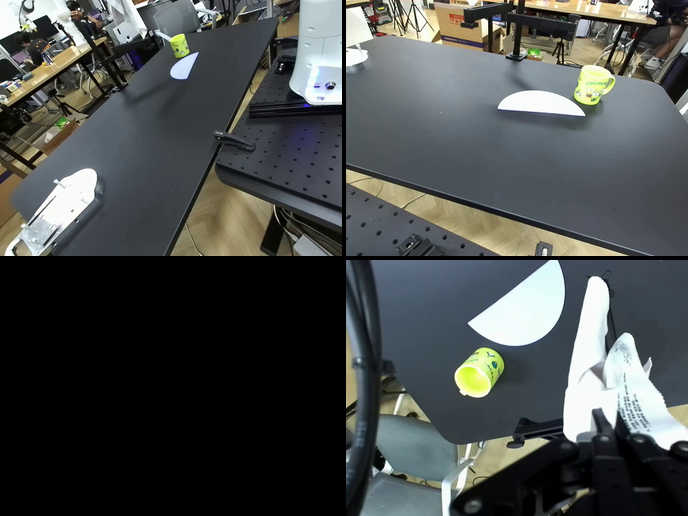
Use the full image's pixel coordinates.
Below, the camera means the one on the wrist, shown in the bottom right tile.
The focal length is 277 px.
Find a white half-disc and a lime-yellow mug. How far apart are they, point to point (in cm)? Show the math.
White half-disc: pixel (526, 309), depth ≈ 60.8 cm
Lime-yellow mug: pixel (480, 371), depth ≈ 61.7 cm
Gap in the image plane ≈ 17.0 cm
Depth gap = 61.7 - 60.8 = 0.9 cm
Distance = sqrt(gap in the image plane^2 + depth gap^2) = sqrt(17.0^2 + 0.9^2) = 17.0 cm
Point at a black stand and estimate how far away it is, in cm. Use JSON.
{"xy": [541, 429], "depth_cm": 55.1}
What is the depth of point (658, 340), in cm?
59.7
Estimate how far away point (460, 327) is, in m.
0.667
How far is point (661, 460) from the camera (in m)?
0.105
